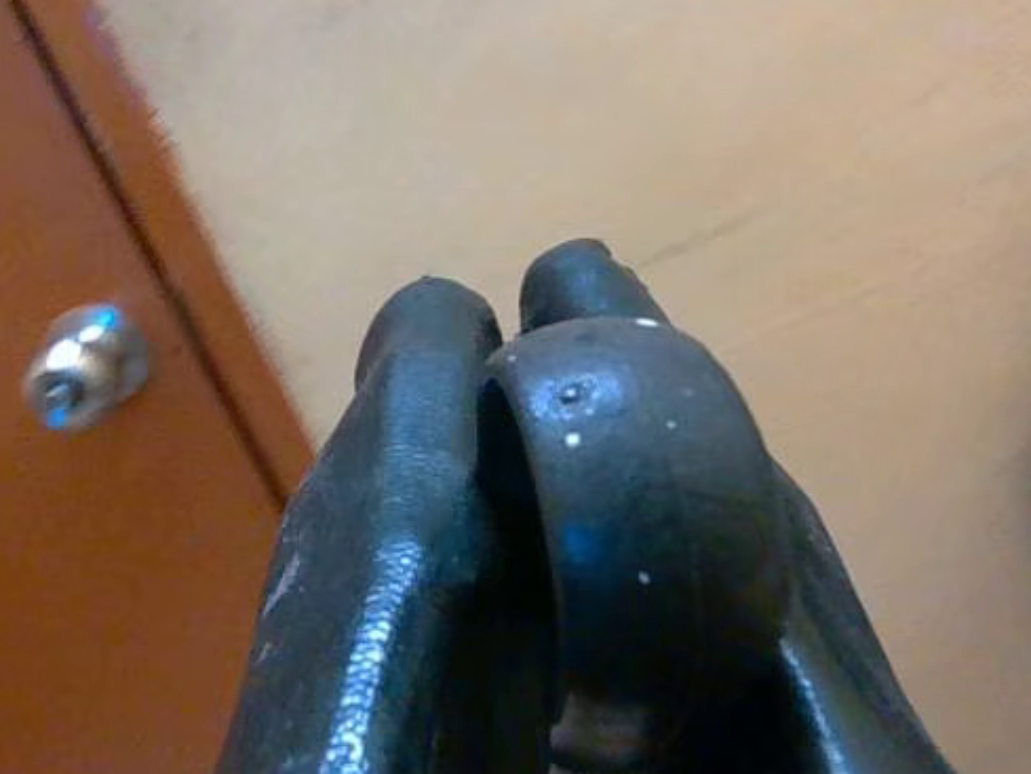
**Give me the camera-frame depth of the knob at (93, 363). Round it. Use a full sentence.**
The distance from the camera to the knob at (93, 363) is 18 inches.

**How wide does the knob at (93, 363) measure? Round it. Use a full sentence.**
To grasp the knob at (93, 363), the gripper must open about 3 inches.

